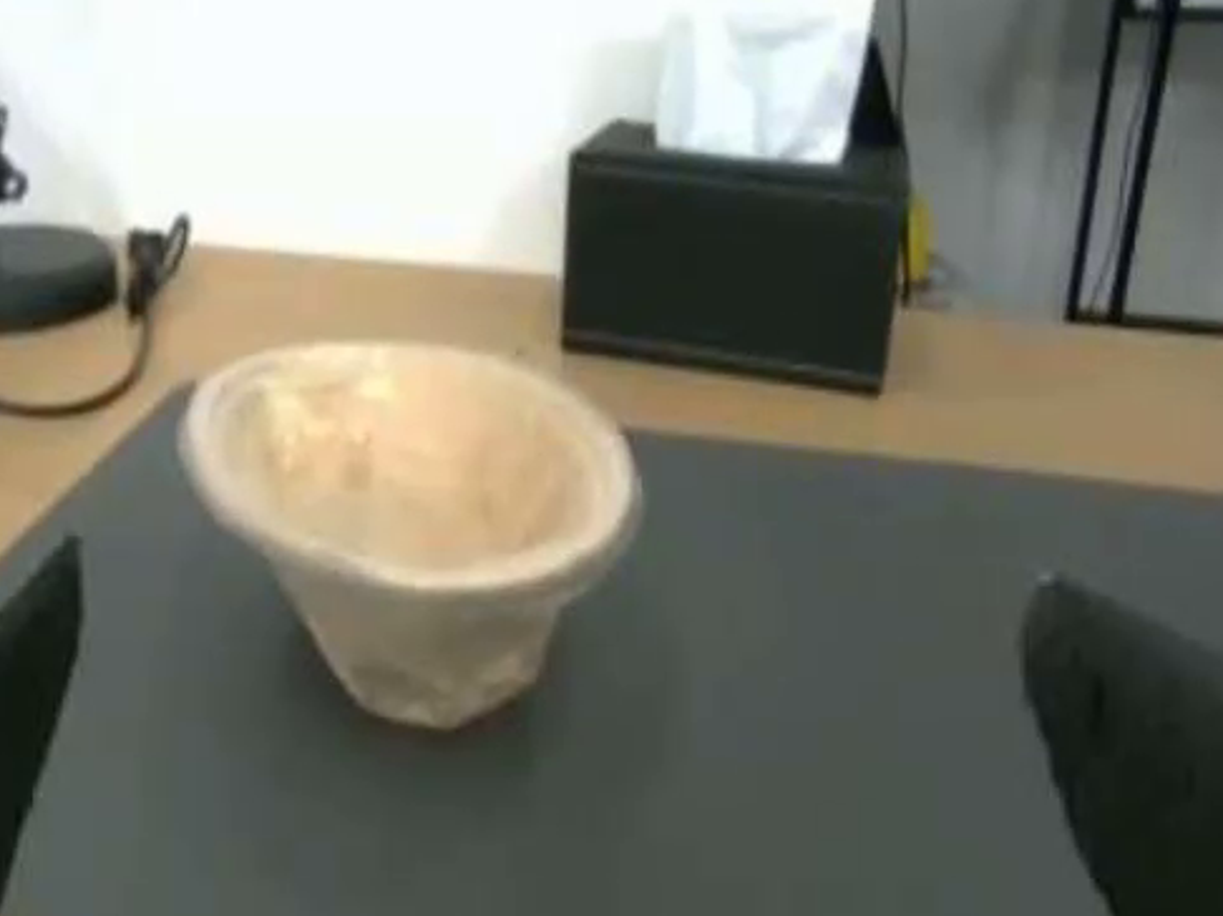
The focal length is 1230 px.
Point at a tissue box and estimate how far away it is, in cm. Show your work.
Location: (746, 268)
Edges: (567, 238), (897, 272)
Size in pixels = √((897 − 567)² + (272 − 238)²) = 332 px
Real size ≈ 19.2 cm
Distance from the camera = focal length × real size ÷ size in pixels = 1230 × 19.2 ÷ 332 = 71.1 cm
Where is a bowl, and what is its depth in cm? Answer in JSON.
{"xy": [434, 494], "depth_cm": 51.5}
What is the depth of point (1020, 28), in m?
2.778
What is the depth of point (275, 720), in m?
0.449
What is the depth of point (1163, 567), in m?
0.550
